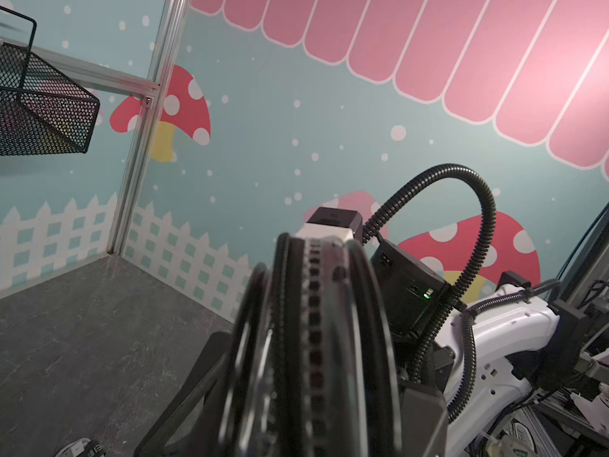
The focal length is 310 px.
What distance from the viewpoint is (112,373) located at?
53.9cm

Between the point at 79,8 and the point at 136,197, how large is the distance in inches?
17.13

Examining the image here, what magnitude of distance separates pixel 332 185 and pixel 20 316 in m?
0.659

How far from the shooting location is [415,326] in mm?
239

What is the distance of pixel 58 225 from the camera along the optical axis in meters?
0.664

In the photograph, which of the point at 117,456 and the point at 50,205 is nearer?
the point at 117,456

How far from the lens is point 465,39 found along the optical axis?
1.958ft

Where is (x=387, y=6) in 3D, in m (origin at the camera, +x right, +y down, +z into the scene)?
(0.165, -0.421, 0.611)

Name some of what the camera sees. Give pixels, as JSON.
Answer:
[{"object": "black-rimmed clear pouch", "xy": [313, 349]}]

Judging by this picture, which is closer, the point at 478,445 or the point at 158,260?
the point at 478,445

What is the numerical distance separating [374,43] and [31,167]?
717 mm

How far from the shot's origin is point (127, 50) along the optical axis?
64.1 cm

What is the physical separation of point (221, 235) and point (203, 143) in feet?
0.741

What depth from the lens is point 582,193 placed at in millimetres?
619

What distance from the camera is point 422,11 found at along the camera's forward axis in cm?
60.0

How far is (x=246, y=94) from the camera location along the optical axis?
0.710m

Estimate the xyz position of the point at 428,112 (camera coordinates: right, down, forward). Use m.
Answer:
(0.253, -0.225, 0.637)

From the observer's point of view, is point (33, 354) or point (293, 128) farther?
point (293, 128)
